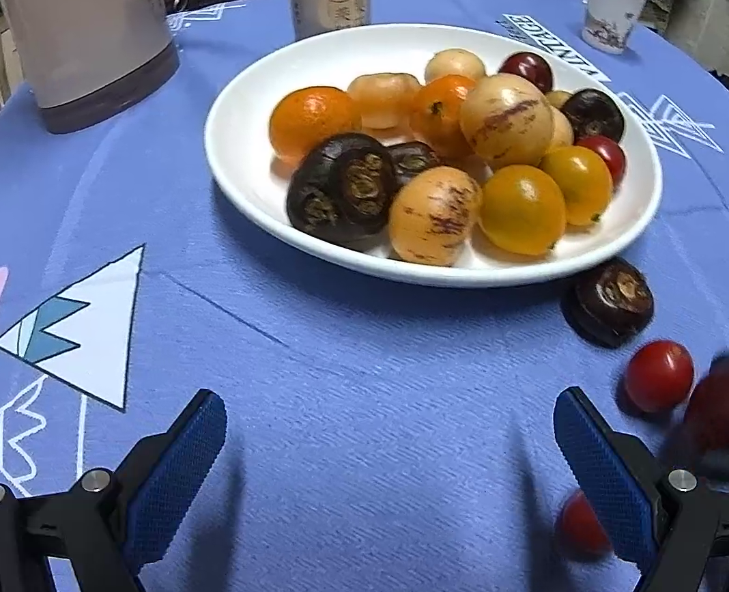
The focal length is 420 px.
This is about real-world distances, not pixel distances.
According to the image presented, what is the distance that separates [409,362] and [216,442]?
3.18 inches

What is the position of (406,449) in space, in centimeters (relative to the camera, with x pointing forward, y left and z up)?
(14.3, -1.4, -5.5)

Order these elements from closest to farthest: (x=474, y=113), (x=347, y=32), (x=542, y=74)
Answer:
(x=474, y=113)
(x=542, y=74)
(x=347, y=32)

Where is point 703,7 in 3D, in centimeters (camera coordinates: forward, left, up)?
(90.2, -127.7, 109.0)

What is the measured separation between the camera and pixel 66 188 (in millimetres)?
240

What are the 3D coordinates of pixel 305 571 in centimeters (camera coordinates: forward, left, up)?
(11.8, 2.1, -9.3)

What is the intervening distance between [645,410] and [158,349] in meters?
0.202

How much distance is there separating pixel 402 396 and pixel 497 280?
0.182 ft

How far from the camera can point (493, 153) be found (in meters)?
0.160

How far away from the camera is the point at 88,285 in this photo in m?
0.189

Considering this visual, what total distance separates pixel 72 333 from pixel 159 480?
142 mm

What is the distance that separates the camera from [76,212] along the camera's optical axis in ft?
0.733

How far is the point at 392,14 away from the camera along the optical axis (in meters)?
0.382

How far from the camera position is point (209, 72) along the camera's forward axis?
0.321 meters

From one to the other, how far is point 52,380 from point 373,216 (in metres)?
0.170

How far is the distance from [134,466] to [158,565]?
7.8cm

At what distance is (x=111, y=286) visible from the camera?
18.8 centimetres

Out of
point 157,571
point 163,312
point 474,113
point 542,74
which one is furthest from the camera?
point 542,74

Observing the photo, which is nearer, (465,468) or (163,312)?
(465,468)

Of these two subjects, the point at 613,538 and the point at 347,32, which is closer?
the point at 613,538

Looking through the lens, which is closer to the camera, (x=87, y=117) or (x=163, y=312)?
(x=163, y=312)

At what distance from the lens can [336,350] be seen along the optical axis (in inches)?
6.51

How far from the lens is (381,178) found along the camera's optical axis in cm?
15.9
